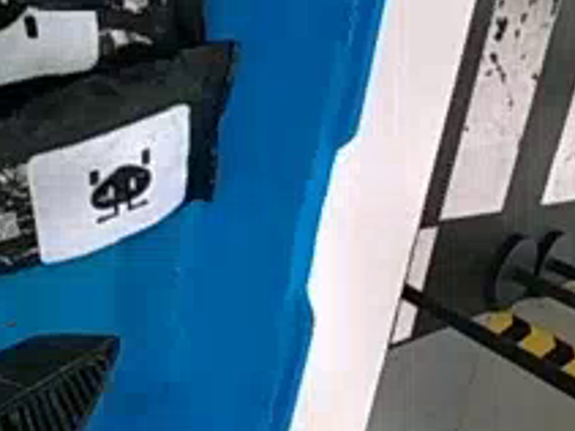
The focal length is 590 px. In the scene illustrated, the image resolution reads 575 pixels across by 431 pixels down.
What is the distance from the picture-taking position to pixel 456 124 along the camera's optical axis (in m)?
1.779

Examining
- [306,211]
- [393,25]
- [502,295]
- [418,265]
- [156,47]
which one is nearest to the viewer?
[156,47]

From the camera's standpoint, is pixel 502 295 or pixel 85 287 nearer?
pixel 85 287

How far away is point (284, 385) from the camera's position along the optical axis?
295 mm

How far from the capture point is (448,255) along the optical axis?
2034mm

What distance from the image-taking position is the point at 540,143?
2.196 metres

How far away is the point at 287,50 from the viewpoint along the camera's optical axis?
10.15 inches

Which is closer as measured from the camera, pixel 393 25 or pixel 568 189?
pixel 393 25

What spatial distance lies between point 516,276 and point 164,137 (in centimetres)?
235.7

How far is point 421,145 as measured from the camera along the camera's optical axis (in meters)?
0.426

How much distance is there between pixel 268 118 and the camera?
0.887ft

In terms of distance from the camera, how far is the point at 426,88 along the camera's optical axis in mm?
403

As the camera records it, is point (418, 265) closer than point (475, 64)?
No

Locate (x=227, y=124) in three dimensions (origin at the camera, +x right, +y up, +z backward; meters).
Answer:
(-0.028, 0.044, -0.285)

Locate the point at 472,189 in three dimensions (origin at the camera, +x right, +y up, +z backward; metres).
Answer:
(0.639, 0.089, -1.988)

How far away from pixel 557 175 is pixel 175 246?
2399 mm

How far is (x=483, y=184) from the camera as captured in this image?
2019 millimetres

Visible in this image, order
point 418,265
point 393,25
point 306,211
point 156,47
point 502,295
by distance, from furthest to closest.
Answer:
point 502,295 → point 418,265 → point 393,25 → point 306,211 → point 156,47

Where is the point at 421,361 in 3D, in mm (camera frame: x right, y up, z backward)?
(490, -530, -2159)

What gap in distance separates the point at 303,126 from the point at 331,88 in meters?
0.022

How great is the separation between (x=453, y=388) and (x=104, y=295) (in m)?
2.351

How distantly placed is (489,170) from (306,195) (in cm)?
188.3

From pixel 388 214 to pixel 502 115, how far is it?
1.687 m
